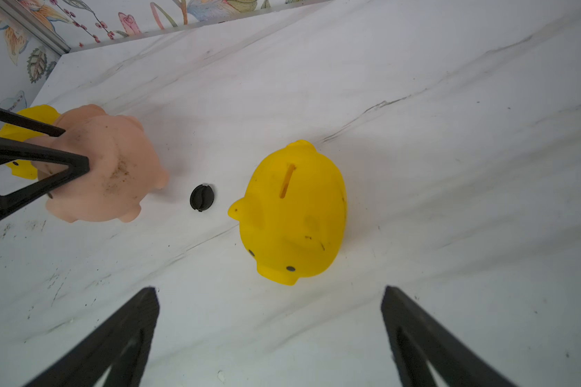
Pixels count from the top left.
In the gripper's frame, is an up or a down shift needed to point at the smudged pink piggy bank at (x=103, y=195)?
down
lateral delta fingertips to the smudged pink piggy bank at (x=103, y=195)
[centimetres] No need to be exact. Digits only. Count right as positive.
-16
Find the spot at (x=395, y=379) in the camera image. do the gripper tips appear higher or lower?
higher
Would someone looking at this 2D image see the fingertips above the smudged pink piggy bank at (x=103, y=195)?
no
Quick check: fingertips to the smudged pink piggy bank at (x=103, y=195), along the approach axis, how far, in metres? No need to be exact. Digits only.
0.13
